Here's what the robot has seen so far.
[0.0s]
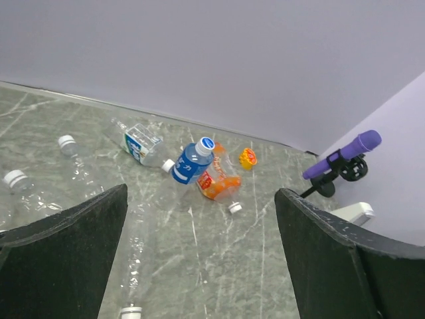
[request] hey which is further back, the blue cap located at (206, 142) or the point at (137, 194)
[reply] The point at (137, 194) is deeper.
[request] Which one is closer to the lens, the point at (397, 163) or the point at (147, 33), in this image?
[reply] The point at (147, 33) is in front.
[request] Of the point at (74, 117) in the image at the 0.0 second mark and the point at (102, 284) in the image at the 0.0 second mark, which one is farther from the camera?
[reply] I think the point at (74, 117) in the image at the 0.0 second mark.
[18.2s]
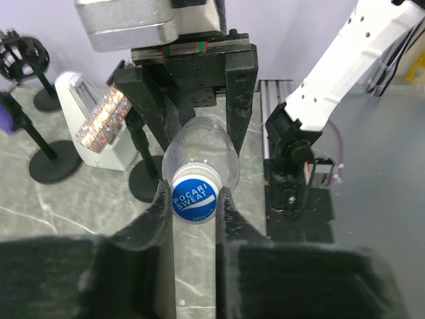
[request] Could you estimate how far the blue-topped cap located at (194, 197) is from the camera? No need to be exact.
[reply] Depth: 12 cm.
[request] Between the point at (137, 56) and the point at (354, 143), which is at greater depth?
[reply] Farther: the point at (354, 143)
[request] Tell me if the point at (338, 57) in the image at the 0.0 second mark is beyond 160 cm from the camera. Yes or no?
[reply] no
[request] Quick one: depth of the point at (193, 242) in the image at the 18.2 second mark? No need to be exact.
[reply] Approximately 7 cm.
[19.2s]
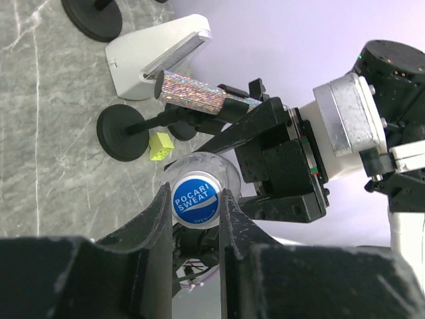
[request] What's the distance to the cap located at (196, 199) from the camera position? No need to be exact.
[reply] It's about 12 cm away.
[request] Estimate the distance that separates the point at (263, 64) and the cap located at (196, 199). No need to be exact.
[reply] Close to 60 cm.
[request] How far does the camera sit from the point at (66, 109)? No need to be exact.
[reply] Estimated at 42 cm.
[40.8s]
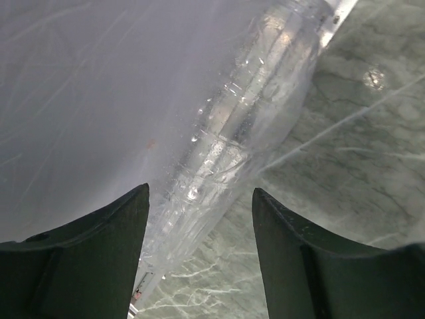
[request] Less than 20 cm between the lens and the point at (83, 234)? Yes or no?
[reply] yes
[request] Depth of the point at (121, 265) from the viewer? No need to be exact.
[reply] 10 cm or so.
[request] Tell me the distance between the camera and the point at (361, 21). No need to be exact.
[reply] The point at (361, 21) sits about 13 cm away.
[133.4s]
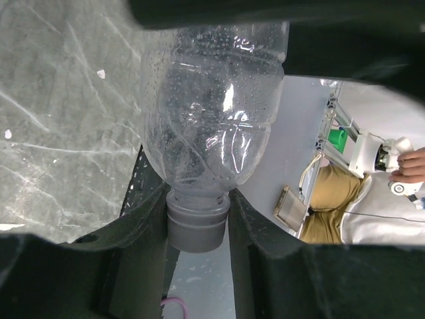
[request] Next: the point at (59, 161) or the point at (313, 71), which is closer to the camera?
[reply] The point at (313, 71), by the look of it.
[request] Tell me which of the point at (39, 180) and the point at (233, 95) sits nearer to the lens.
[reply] It's the point at (233, 95).
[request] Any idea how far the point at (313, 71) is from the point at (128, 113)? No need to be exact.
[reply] ~23 cm
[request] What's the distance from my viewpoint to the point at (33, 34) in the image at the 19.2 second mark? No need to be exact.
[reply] 39 cm from the camera.
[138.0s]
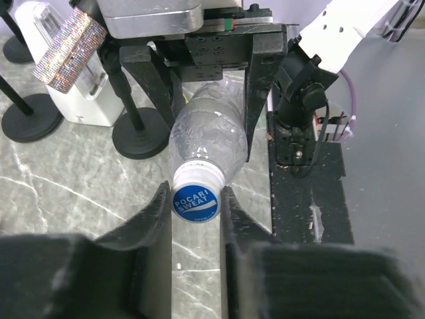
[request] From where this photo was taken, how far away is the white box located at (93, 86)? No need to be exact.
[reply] I'd estimate 45 cm.
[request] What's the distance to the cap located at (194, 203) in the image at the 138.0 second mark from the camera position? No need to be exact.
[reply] Looks like 11 cm.
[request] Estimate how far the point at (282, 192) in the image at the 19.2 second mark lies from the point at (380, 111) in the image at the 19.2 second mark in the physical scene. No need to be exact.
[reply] The distance is about 10 cm.
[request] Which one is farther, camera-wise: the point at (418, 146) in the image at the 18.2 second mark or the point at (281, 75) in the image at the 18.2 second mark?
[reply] I'd go with the point at (281, 75) in the image at the 18.2 second mark.
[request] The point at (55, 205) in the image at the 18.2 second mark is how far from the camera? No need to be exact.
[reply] Depth: 51 cm.
